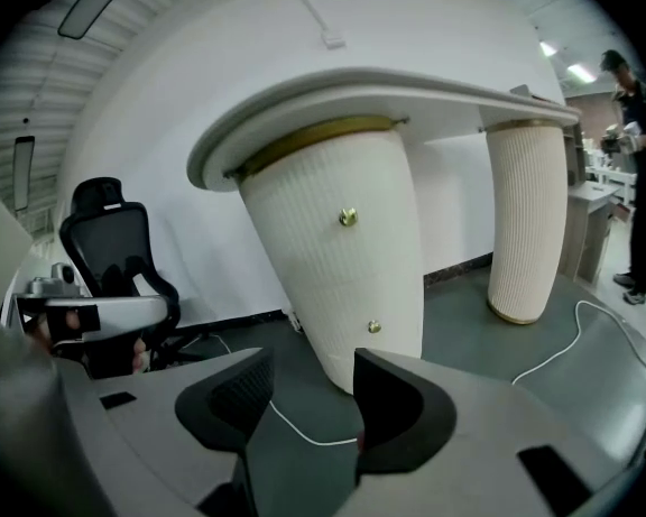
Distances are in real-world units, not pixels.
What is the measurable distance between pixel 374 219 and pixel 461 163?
2.636ft

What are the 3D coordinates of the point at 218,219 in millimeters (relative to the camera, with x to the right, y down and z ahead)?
(-523, -199, 753)

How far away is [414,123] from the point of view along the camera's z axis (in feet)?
0.907

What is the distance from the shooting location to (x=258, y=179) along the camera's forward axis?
25.8 cm

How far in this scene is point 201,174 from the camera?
0.816 feet

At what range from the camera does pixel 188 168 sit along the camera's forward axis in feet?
0.732

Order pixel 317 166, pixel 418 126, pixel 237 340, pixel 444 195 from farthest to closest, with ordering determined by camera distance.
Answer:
pixel 237 340, pixel 444 195, pixel 418 126, pixel 317 166

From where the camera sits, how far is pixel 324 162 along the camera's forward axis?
0.730 ft

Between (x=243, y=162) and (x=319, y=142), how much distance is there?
133mm

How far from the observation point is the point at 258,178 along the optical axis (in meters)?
0.258

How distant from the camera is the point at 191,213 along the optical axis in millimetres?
743

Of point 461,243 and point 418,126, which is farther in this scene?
point 461,243

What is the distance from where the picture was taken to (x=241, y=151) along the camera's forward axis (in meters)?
0.219

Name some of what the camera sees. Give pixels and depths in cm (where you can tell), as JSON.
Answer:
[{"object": "black office chair", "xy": [110, 248]}, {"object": "pedestal", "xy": [341, 265], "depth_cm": 28.5}]

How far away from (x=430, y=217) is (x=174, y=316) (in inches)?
57.05

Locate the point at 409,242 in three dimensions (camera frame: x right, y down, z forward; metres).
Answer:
(0.165, -0.030, 0.302)

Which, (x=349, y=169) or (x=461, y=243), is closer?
(x=349, y=169)

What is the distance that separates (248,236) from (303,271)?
22.79 inches
